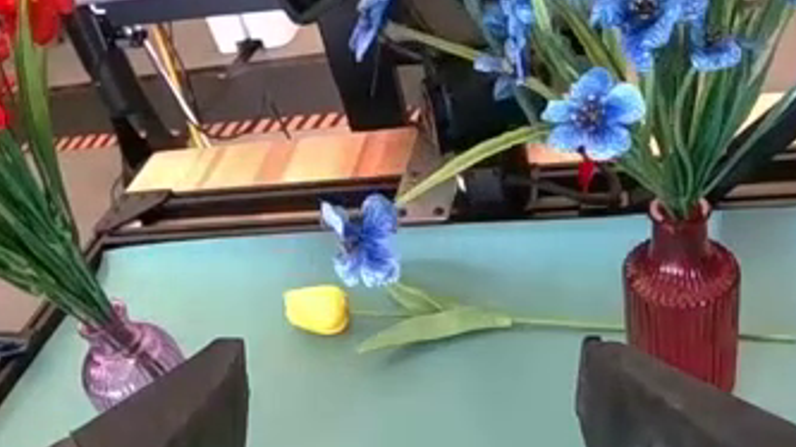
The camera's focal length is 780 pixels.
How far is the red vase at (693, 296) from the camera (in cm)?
38.3
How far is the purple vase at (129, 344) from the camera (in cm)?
45.1
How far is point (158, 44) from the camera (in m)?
1.14
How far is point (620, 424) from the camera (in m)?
0.09
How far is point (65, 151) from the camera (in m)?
2.88
